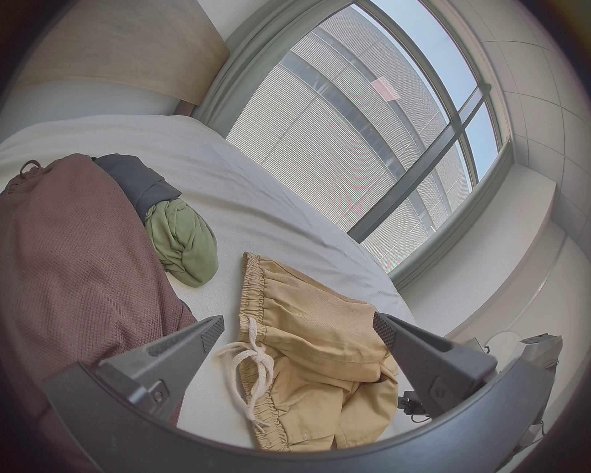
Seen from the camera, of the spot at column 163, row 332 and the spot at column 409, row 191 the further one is the spot at column 409, row 191.
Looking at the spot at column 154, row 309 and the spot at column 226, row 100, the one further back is the spot at column 226, row 100.
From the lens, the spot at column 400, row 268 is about 1570 millimeters away.
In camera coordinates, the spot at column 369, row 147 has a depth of 1105 millimeters.
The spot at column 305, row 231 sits 591 millimeters from the camera.
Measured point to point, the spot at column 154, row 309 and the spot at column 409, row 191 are 1640 millimeters apart.
